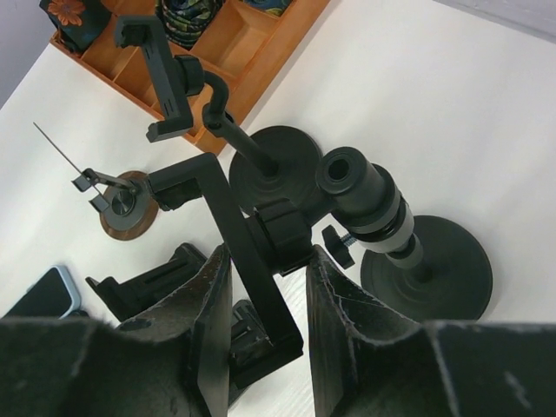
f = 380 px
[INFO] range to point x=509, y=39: 37.7 centimeters
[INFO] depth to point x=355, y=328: 6.9 centimeters
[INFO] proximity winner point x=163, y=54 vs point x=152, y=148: point x=163, y=54
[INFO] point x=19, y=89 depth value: 64.2 centimeters
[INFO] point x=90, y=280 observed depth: 34.9 centimeters
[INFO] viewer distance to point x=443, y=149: 37.3 centimeters
